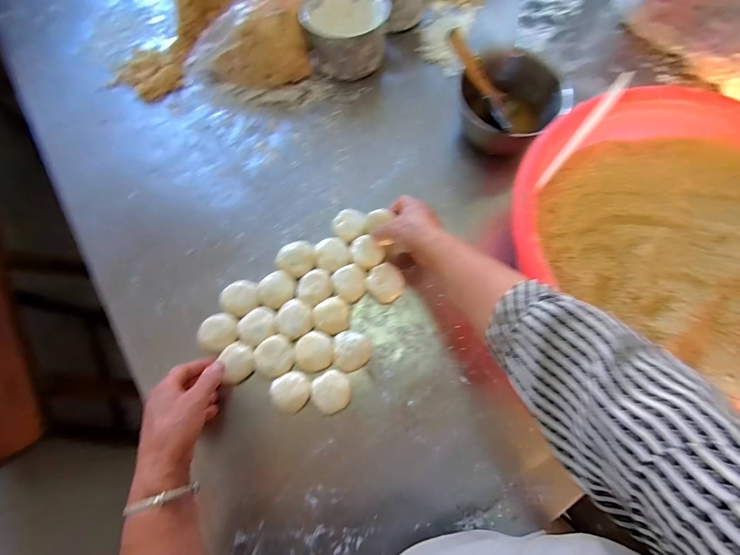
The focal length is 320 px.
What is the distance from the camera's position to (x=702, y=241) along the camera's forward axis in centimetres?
42.4

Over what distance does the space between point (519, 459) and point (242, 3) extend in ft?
2.711

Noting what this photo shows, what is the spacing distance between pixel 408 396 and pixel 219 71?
26.28 inches

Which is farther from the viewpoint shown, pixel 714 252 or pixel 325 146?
pixel 325 146

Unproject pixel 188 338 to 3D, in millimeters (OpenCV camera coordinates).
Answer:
(-270, 92, 478)

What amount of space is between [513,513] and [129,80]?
3.208ft

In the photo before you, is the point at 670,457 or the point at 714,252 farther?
the point at 714,252

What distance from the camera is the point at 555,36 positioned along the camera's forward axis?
0.658 metres

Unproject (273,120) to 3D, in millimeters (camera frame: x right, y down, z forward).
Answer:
(-183, -295, 609)

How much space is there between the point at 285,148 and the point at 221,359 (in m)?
0.385

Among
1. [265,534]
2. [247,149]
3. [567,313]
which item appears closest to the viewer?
[567,313]

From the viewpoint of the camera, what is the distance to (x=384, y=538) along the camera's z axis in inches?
15.78

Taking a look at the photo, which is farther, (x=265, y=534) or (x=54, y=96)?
(x=54, y=96)

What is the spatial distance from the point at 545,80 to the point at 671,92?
17.3 centimetres

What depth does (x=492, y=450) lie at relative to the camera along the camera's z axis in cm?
43.2

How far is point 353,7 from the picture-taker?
61.3 centimetres

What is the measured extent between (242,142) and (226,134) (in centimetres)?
3.5

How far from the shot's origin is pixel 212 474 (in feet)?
1.419

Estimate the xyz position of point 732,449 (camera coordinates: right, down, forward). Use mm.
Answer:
(197, 94, 173)

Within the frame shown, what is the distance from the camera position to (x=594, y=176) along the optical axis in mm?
449

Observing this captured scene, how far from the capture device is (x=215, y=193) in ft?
1.835

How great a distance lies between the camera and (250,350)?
460 millimetres

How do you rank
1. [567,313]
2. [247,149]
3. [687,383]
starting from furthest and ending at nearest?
[247,149]
[567,313]
[687,383]
